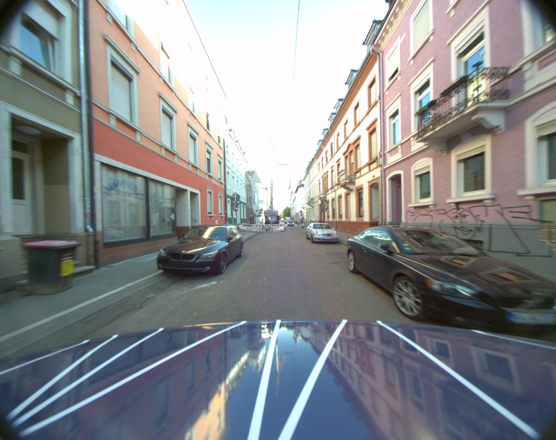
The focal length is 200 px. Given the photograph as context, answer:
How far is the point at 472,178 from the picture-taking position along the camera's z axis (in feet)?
22.4

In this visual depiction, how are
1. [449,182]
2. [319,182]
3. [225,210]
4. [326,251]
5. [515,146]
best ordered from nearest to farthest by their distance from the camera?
[515,146], [449,182], [326,251], [225,210], [319,182]

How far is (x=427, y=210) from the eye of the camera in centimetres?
817

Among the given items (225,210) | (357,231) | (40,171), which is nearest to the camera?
(40,171)

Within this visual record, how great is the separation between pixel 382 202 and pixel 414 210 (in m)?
2.87

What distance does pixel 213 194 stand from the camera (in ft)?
54.2

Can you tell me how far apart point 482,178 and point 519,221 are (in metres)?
2.23

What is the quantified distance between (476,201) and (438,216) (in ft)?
5.68

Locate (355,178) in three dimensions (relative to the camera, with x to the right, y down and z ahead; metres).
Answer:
(6.27, -3.54, 15.91)

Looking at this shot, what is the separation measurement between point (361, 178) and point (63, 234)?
52.3 ft

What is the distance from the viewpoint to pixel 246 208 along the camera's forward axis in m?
31.4

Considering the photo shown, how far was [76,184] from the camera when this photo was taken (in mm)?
5517

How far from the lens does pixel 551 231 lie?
440 centimetres

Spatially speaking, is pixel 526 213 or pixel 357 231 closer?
pixel 526 213

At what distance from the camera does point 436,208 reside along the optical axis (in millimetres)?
7715

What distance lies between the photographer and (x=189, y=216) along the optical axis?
12663 millimetres

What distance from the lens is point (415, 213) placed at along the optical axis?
8.92 metres

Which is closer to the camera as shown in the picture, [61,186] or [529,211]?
[529,211]

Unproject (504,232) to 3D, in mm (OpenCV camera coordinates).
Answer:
(6129, 286, 5309)

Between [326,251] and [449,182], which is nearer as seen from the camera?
[449,182]

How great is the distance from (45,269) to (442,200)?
11487mm

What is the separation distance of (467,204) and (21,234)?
1296 cm

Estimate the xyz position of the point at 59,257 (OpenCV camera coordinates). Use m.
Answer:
(-4.52, 0.72, 4.02)
